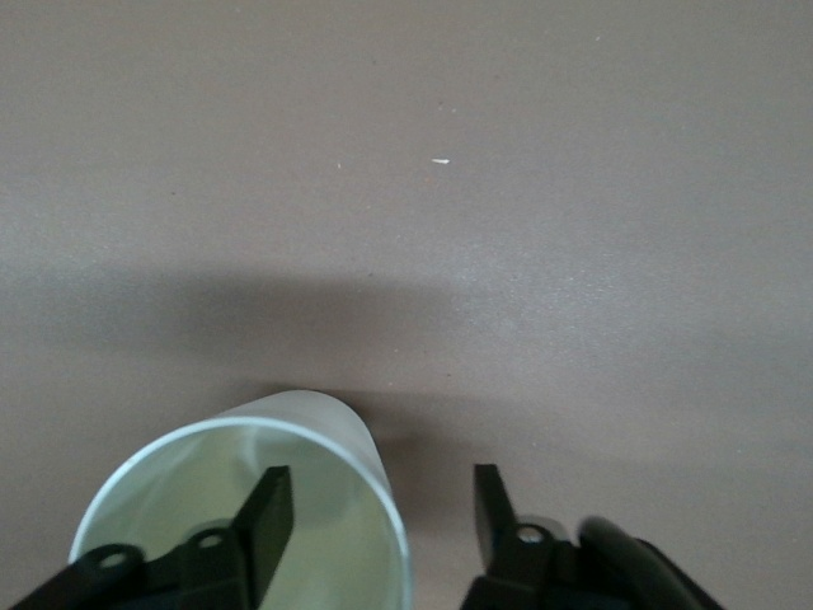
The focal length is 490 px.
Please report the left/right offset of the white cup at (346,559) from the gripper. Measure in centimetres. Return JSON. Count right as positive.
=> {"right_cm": -1.2}
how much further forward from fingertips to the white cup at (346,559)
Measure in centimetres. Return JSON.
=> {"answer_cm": 0.6}
